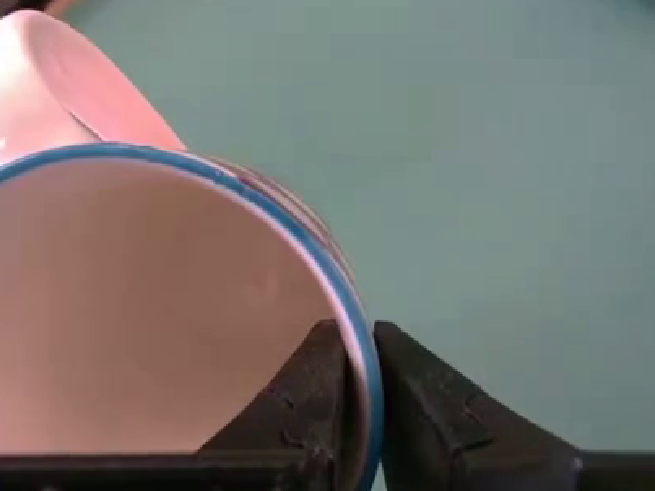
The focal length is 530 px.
How far back from the lens is the handle located at x=28, y=86? Use a full sentence.
Answer: The estimated depth of the handle located at x=28, y=86 from the camera is 0.101 m.
Looking at this photo, what's the depth of the spot at pixel x=132, y=353? Use a full sentence.
Answer: The distance from the camera to the spot at pixel x=132, y=353 is 0.116 m.
I want the depth gap: how far behind the spot at pixel x=111, y=179 is the spot at pixel x=229, y=124? Use a full sentence.
Answer: The spot at pixel x=229, y=124 sits deeper in the scene than the spot at pixel x=111, y=179, by 0.183 m.
Do you think the spot at pixel x=47, y=431 or the spot at pixel x=647, y=111 is closer to the camera? Use a full sentence.
Answer: Of the spot at pixel x=47, y=431 and the spot at pixel x=647, y=111, the camera is closer to the spot at pixel x=47, y=431.
What's the z-distance of the spot at pixel x=30, y=202 from the camera? Use a full sentence.
Answer: The spot at pixel x=30, y=202 has a depth from the camera of 0.095 m.
